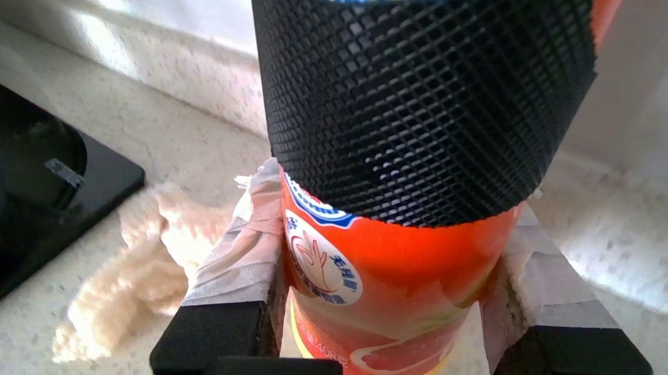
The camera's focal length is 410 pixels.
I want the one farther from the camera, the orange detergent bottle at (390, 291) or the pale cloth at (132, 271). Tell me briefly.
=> The pale cloth is farther.
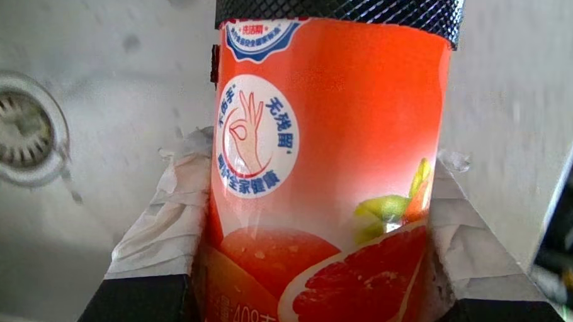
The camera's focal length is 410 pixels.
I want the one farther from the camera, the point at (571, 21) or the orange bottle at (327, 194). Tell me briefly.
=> The point at (571, 21) is farther.
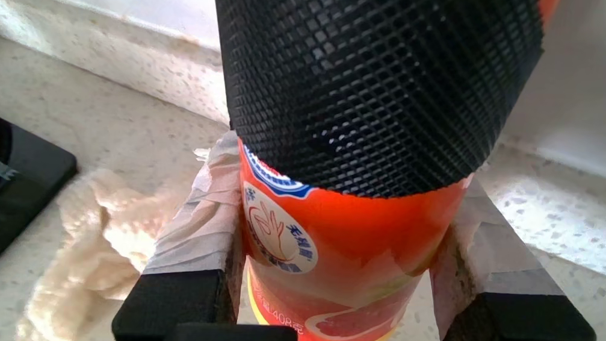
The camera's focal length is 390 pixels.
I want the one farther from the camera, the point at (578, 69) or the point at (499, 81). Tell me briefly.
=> The point at (578, 69) is farther.
